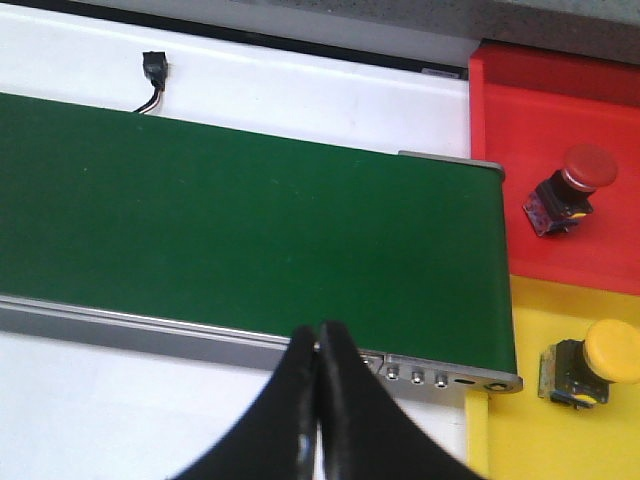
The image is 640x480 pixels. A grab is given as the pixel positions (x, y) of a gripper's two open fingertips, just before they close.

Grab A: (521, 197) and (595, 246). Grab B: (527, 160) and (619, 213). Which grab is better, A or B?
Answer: B

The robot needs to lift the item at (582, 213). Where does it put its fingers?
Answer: [[537, 165], [606, 211]]

